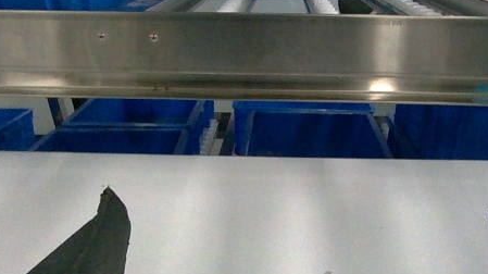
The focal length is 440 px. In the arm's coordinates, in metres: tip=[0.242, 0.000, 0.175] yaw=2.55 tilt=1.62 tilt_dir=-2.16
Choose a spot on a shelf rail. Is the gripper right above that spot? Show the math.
Shelf rail: pixel (265, 53)
Spot straight below the gripper: below the image
Offset right in the image ≈ -0.019 m
Offset up in the image ≈ 0.384 m
Image right, in the arm's axes = (cos(yaw), sin(yaw)) = (cos(2.55), sin(2.55)) = (-0.830, 0.558)
Image up, in the arm's axes = (-sin(yaw), cos(yaw)) = (-0.558, -0.830)
Move = offset right × image right + offset up × image up = -0.019 × (-0.830, 0.558) + 0.384 × (-0.558, -0.830) = (-0.199, -0.329) m
New position = tip + move = (0.242, 0.000) + (-0.199, -0.329) = (0.043, -0.329) m
Length of the move = √((-0.199)² + (-0.329)²) = 0.385 m
Lined up (within 0.02 m)? 0.385 ≥ 0.02, so no
